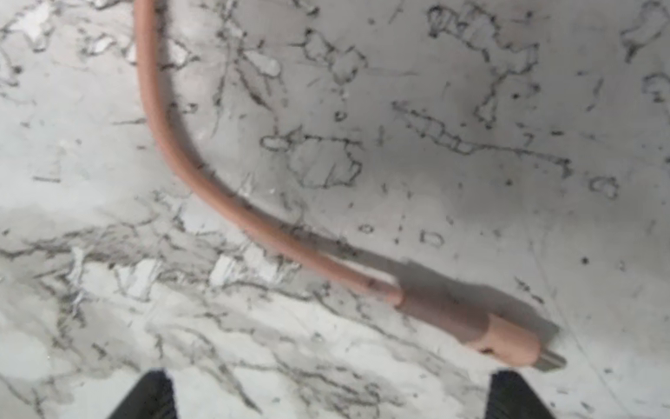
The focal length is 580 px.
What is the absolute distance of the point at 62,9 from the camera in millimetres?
104

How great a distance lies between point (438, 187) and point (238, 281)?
0.160 feet

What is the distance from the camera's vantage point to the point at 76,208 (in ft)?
0.415

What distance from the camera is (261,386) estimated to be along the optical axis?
0.496 feet

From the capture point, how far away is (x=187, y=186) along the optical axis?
12.2 centimetres

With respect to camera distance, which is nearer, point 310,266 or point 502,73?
point 502,73

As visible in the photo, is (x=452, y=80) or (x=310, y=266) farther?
(x=310, y=266)

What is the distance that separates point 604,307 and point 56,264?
0.122 meters

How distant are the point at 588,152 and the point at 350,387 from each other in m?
0.076

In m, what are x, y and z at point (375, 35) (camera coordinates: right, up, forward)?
(0.007, 0.031, 0.105)

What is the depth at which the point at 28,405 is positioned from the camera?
0.156m

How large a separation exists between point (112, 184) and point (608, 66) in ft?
0.333

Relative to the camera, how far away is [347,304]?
0.452 feet

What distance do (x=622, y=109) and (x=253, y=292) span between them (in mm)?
85

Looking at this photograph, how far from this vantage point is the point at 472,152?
4.63 inches

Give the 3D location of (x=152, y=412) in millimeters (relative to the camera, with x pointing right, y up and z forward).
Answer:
(-27, -26, 92)

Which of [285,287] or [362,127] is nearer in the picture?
[362,127]

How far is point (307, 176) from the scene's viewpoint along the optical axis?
0.397ft

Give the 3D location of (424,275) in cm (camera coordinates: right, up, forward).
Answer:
(2.0, -1.2, 13.3)

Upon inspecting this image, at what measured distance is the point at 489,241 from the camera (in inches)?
5.05

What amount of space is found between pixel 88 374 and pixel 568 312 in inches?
4.46
